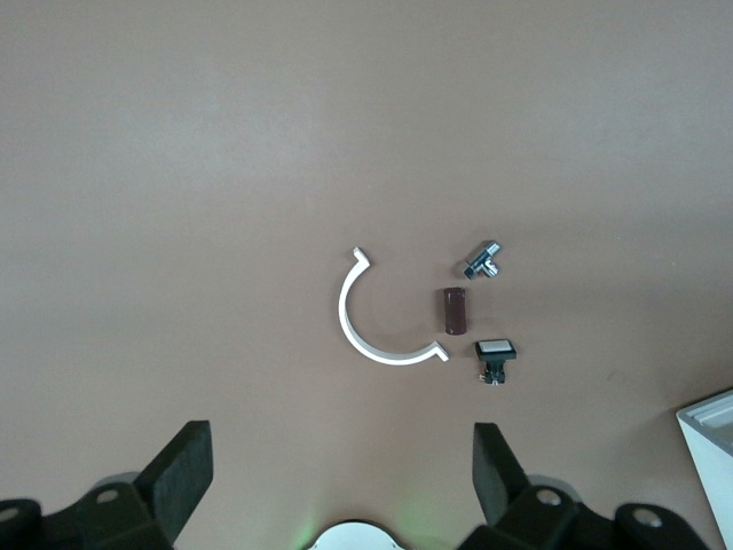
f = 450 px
the depth at the point at [481, 419]?
around 66.3cm

Please report the distance between the lens and the point at [308, 430].
around 67.7cm

Compute the depth of the point at [284, 132] in camera coordinates.
around 57.8cm

Verify: the point at [198, 73] has smaller depth from the camera than the point at [262, 488].
yep

Length of the straight line joining the point at [361, 194] and the point at [284, 132]?
around 12.8cm

How far from the camera would you say the point at [409, 274] is?
around 61.5cm

